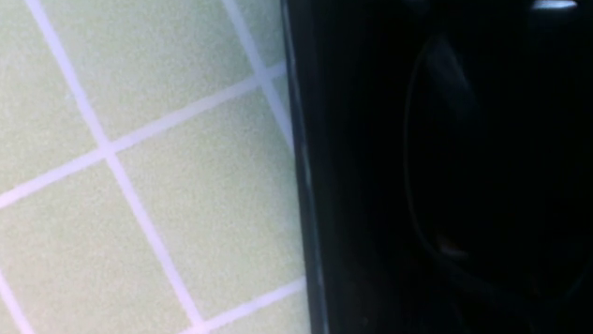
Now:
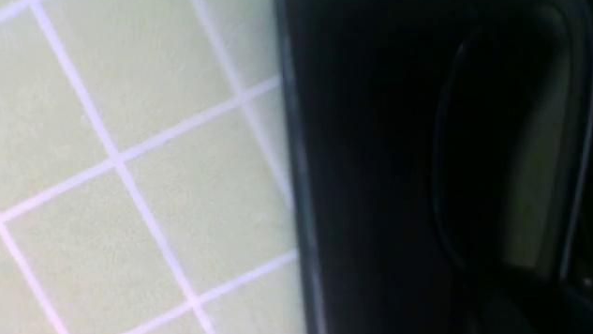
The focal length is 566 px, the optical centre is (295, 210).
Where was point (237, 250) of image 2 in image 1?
[254, 267]
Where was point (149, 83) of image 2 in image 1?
[148, 55]
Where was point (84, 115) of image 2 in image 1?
[68, 94]
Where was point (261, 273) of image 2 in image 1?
[283, 295]
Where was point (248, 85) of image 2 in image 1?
[269, 63]
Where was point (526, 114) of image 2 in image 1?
out of view
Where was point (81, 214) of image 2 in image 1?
[65, 216]
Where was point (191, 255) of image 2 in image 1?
[197, 270]
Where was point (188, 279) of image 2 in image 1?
[193, 299]
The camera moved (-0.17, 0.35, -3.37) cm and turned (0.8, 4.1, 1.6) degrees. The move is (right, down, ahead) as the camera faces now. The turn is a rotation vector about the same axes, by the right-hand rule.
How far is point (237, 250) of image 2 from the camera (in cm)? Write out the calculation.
In image 1: (254, 267)
Lens distortion: small
With the camera's turn undone = (254, 267) rotated by (-0.8, -4.1, -1.6) degrees = (215, 277)
Shift in y = 277 − 250 = 27 px
Pixels from centre = 277 − 210 = 67 px
Depth = (focal length × move down − pixels from centre × move ahead) ÷ shift = (566 × 0.35 − 67 × (-3.37)) ÷ 27 = (198.1 − (-225.79)) ÷ 27 = 423.89 ÷ 27 = 15.7 cm
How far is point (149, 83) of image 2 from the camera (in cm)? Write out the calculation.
In image 1: (148, 55)
Lens distortion: small
With the camera's turn undone = (148, 55) rotated by (-0.8, -4.1, -1.6) degrees = (100, 65)
Shift in x = 100 − 149 = -49 px
Pixels from centre = 100 − 295 = -195 px
Depth = (focal length × move right − pixels from centre × move ahead) ÷ shift = (566 × (-0.17) − (-195) × (-3.37)) ÷ (-49) = (-96.22 − 657.15) ÷ (-49) = -753.37 ÷ (-49) = 15.4 cm
